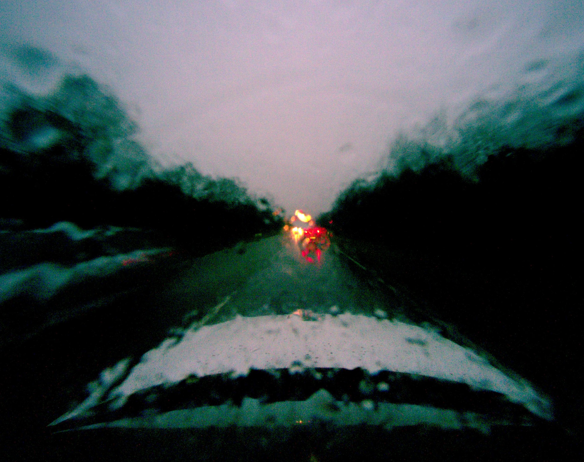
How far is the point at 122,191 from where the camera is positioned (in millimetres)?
14118

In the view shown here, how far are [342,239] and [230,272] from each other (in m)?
18.3

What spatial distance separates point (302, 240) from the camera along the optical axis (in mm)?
22034

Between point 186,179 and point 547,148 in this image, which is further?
point 186,179

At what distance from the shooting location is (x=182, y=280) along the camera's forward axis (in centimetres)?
558

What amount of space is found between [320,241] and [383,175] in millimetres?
7920

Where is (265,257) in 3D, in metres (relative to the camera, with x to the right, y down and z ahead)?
(-1.30, 1.31, 11.94)

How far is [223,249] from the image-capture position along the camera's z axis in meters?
16.7

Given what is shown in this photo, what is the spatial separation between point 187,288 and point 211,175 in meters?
22.3

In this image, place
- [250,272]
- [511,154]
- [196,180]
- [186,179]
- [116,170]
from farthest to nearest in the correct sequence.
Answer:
[186,179]
[196,180]
[116,170]
[511,154]
[250,272]

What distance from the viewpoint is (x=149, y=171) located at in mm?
17360

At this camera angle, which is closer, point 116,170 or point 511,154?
point 511,154

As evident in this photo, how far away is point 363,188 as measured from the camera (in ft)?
118

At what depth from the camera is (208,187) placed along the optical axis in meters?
26.5

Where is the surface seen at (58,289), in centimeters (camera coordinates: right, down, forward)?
(-268, 66, 285)

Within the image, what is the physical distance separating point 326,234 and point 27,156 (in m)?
26.7

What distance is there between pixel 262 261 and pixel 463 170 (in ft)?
45.8

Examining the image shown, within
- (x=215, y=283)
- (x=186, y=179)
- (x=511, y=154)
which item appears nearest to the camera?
(x=215, y=283)

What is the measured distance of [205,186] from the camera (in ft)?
86.6

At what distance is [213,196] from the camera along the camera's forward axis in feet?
86.5

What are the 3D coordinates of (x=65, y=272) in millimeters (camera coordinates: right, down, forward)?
(-2760, 502, 3025)

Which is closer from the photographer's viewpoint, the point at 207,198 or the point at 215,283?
the point at 215,283

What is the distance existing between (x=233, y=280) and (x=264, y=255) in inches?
225
